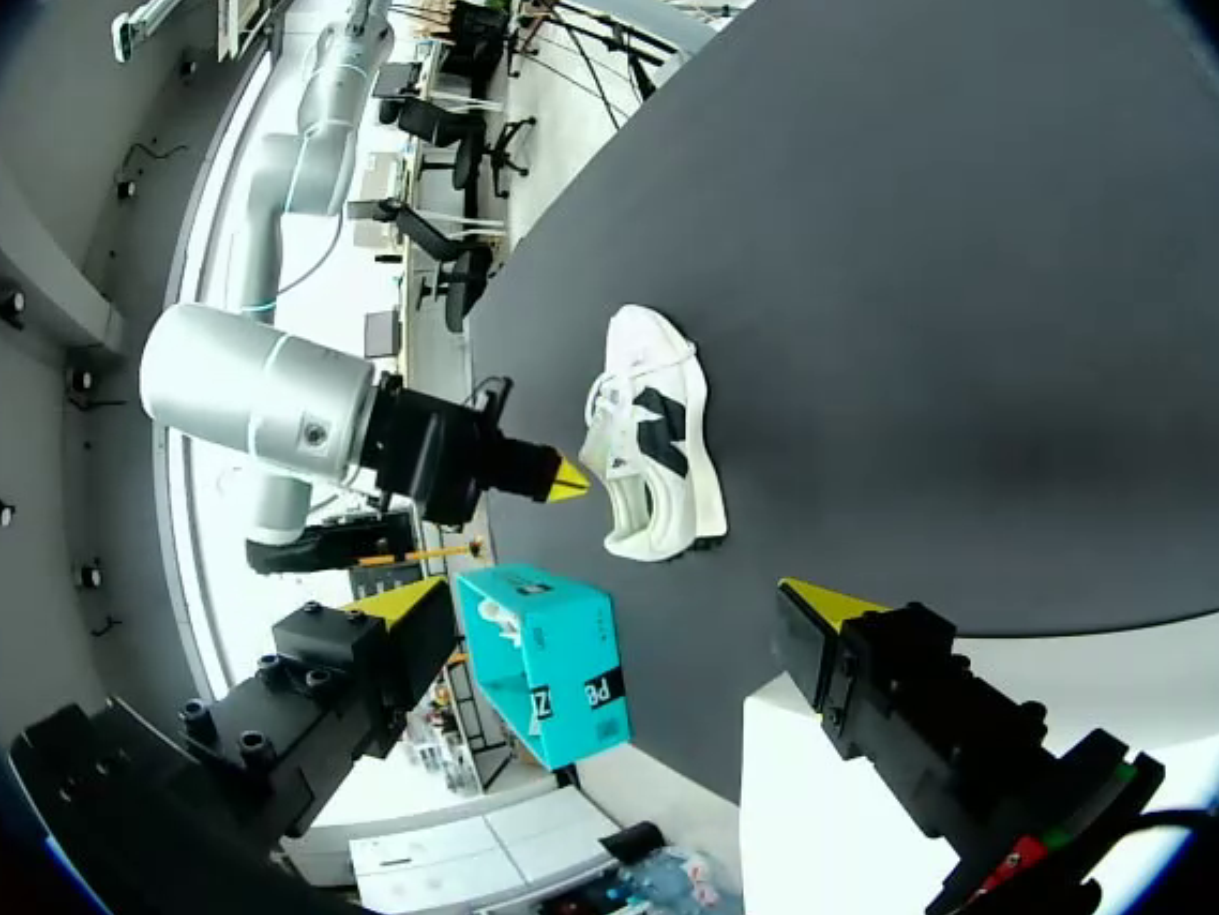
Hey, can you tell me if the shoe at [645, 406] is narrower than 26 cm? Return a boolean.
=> true
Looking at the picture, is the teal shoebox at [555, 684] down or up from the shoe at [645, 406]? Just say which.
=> down
